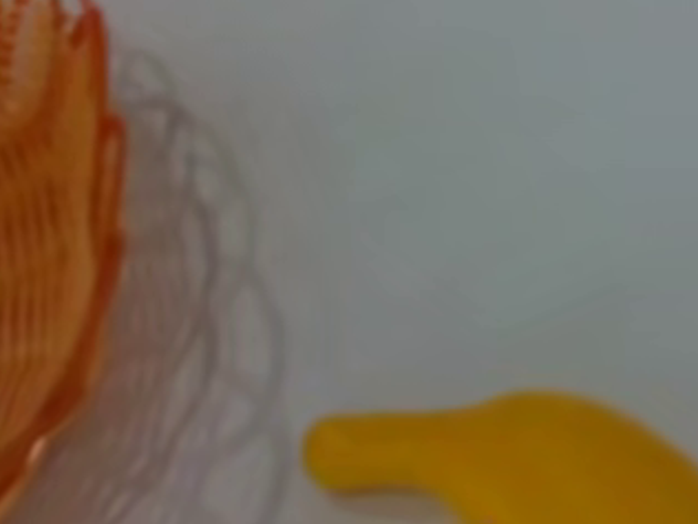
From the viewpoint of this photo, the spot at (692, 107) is 0.30 metres away.
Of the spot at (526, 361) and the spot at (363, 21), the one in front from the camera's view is the spot at (526, 361).
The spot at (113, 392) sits 0.28 metres from the camera.
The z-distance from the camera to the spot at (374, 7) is 0.34 metres.
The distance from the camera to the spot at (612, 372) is 0.26 metres.
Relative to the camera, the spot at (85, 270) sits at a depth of 0.27 metres.
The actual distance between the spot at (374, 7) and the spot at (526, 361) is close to 0.12 metres.
